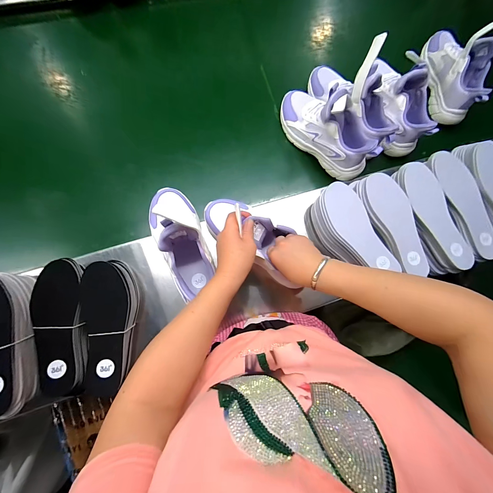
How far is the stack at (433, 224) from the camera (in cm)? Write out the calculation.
Edges: (411, 162), (457, 272)
Real size across the view ≈ 24.9 cm
Size in the image = √((457 − 411)² + (272 − 162)²) = 119 px
Focal length ≈ 240 px
Distance = focal length × real size / size in the image = 240 × 24.9 / 119 = 50.2 cm
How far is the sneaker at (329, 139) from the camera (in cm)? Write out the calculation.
Edges: (294, 90), (351, 179)
Real size across the view ≈ 22.2 cm
Size in the image = √((351 − 294)² + (179 − 90)²) = 106 px
Distance = focal length × real size / size in the image = 240 × 22.2 / 106 = 50.3 cm
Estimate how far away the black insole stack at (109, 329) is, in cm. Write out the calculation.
Edges: (109, 260), (109, 397)
Real size across the view ≈ 23.3 cm
Size in the image = 397 − 260 = 137 px
Distance = focal length × real size / size in the image = 240 × 23.3 / 137 = 40.8 cm
